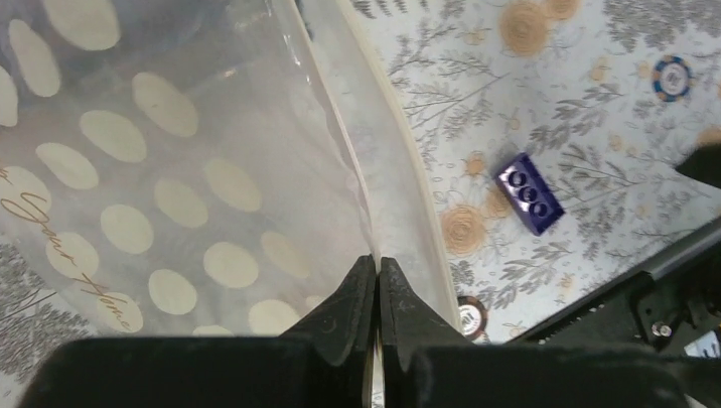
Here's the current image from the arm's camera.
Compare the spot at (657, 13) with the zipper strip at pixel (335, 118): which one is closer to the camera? the zipper strip at pixel (335, 118)
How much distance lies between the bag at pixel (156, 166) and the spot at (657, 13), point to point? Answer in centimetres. 43.0 cm
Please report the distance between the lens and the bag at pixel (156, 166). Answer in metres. 0.309 m
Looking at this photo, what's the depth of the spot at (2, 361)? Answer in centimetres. 30.4 cm
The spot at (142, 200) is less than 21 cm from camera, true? no
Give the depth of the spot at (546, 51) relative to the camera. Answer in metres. 0.351 m
